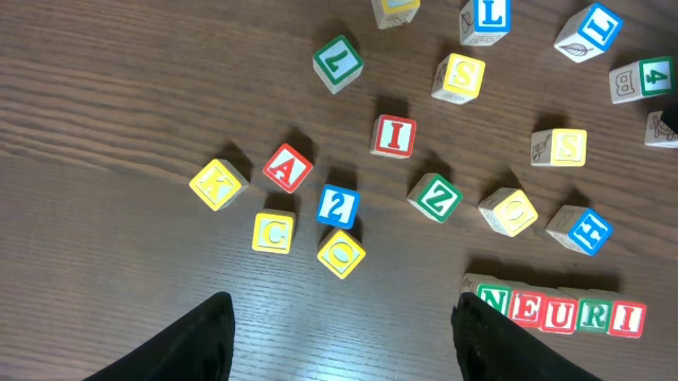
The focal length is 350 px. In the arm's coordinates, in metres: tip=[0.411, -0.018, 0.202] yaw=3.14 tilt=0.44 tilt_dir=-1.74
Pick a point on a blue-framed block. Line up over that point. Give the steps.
Blue-framed block: pixel (331, 220)
Going straight down, the gripper lands at: (321, 223)
Gap right in the image ≈ 0.007 m
Gap up in the image ≈ 0.007 m
Image right, in the arm's axes = (cos(yaw), sin(yaw)) = (cos(3.14), sin(3.14)) = (-1.000, 0.002)
Image up, in the arm's axes = (-sin(yaw), cos(yaw)) = (-0.002, -1.000)
Move = gap right × image right + gap up × image up = 0.007 × (-1.000, 0.002) + 0.007 × (-0.002, -1.000) = (-0.007, -0.007) m
Target = tip + move = (0.411, -0.018) + (-0.007, -0.007) = (0.404, -0.025) m
Distance to move = √((-0.007)² + (-0.007)²) = 0.010 m
Lined up to begin with (within 0.02 m)? 0.010 < 0.02, so yes
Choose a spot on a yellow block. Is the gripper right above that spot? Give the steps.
Yellow block: pixel (342, 252)
Going straight down, the gripper lands at: (321, 223)
Gap right in the image ≈ 0.017 m
Gap up in the image ≈ -0.019 m
Image right, in the arm's axes = (cos(yaw), sin(yaw)) = (cos(3.14), sin(3.14)) = (-1.000, 0.002)
Image up, in the arm's axes = (-sin(yaw), cos(yaw)) = (-0.002, -1.000)
Move = gap right × image right + gap up × image up = 0.017 × (-1.000, 0.002) + (-0.019) × (-0.002, -1.000) = (-0.017, 0.019) m
Target = tip + move = (0.411, -0.018) + (-0.017, 0.019) = (0.394, 0.001) m
Distance to move = √((-0.017)² + 0.019²) = 0.025 m
Lined up (within 0.02 m)? 0.025 ≥ 0.02, so no
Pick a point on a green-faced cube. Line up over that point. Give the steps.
Green-faced cube: pixel (337, 61)
Going straight down, the gripper lands at: (321, 223)
Gap right in the image ≈ 0.011 m
Gap up in the image ≈ 0.131 m
Image right, in the arm's axes = (cos(yaw), sin(yaw)) = (cos(3.14), sin(3.14)) = (-1.000, 0.002)
Image up, in the arm's axes = (-sin(yaw), cos(yaw)) = (-0.002, -1.000)
Move = gap right × image right + gap up × image up = 0.011 × (-1.000, 0.002) + 0.131 × (-0.002, -1.000) = (-0.011, -0.131) m
Target = tip + move = (0.411, -0.018) + (-0.011, -0.131) = (0.400, -0.149) m
Distance to move = √((-0.011)² + (-0.131)²) = 0.131 m
Lined up to begin with (within 0.02 m)? 0.131 ≥ 0.02, so no
